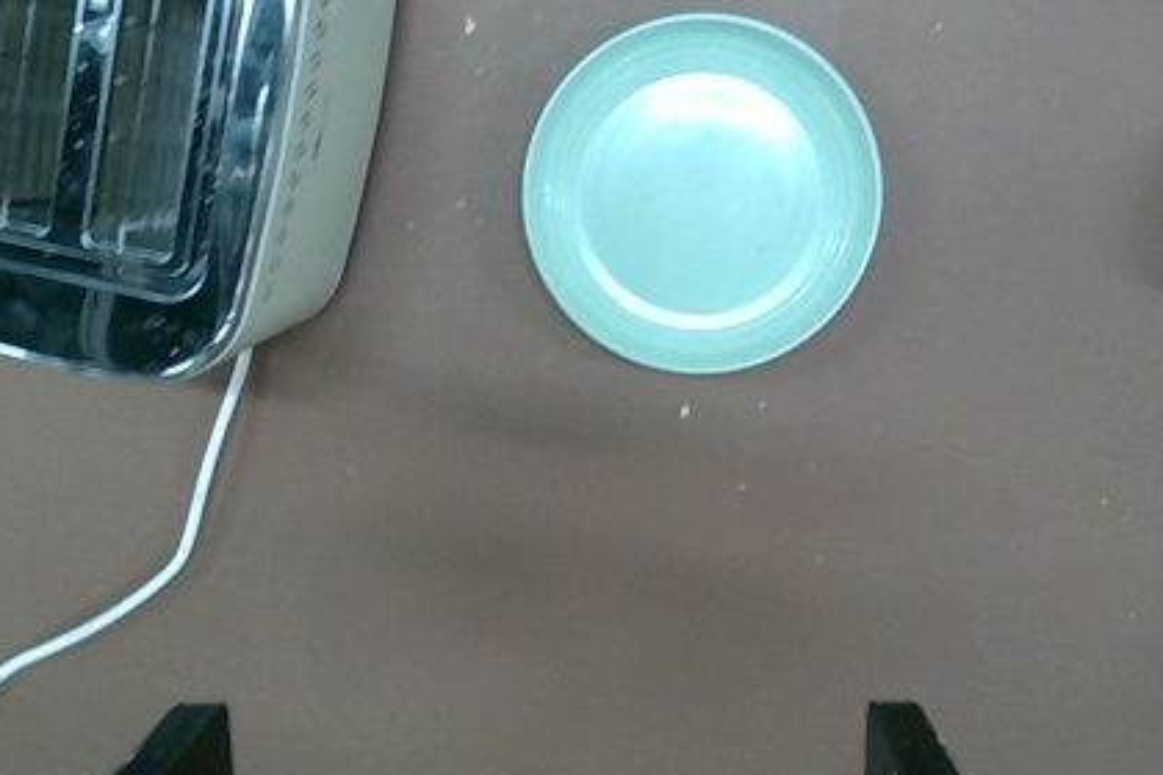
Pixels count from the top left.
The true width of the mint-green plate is 198 mm.
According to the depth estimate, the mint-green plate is 608 mm from the camera.
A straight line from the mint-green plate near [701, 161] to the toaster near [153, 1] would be 294 mm long.
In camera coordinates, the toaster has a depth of 446 mm.
